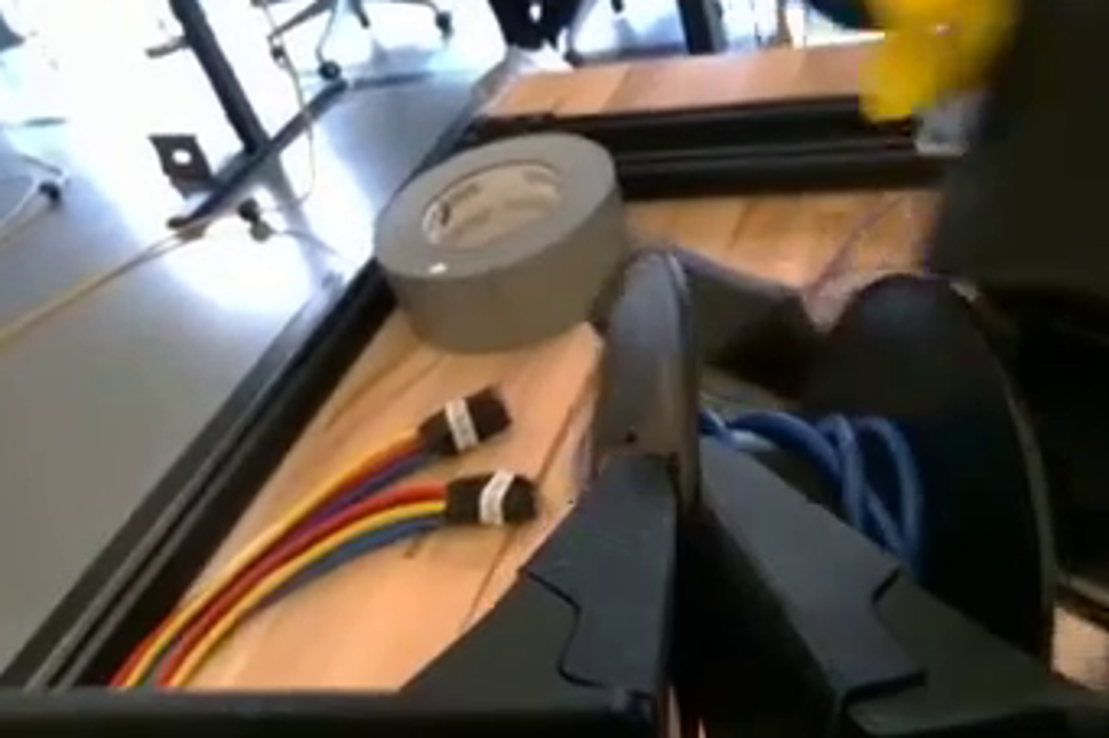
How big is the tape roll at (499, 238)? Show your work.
Actual size ≈ 12.7 cm
Edges: (387, 277), (622, 213)
Apparent size = √((622 − 387)² + (277 − 213)²) = 244 px
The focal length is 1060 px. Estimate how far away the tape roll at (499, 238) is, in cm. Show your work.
Distance = focal length × actual size / apparent size = 1060 × 12.7 / 244 = 55.2 cm
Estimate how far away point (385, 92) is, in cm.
331.1
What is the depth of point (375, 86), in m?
3.356
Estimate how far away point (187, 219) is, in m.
2.885
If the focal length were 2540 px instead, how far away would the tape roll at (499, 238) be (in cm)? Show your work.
Distance = focal length × actual size / apparent size = 2540 × 12.7 / 244 = 132.2 cm
